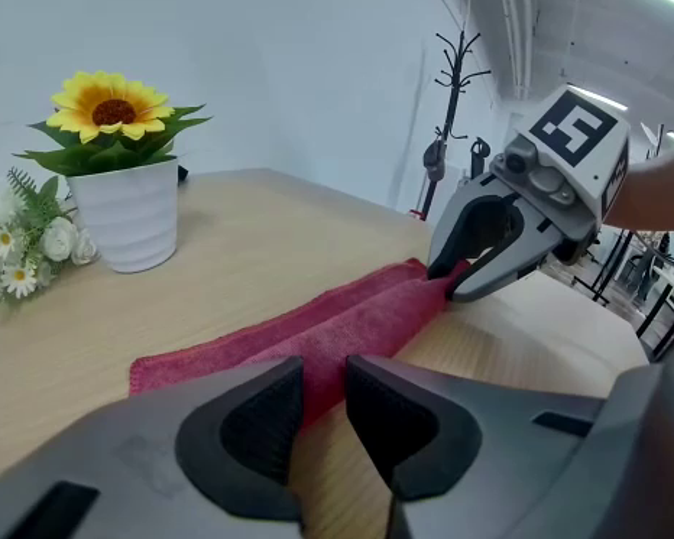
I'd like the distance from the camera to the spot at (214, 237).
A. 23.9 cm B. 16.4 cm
A. 23.9 cm

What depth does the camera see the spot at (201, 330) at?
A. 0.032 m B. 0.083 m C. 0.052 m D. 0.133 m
D. 0.133 m

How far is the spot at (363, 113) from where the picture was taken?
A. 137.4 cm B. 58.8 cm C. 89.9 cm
C. 89.9 cm

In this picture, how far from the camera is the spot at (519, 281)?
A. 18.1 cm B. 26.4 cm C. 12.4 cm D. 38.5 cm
B. 26.4 cm

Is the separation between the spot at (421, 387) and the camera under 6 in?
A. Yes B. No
A. Yes

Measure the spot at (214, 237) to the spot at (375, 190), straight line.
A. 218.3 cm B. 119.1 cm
B. 119.1 cm

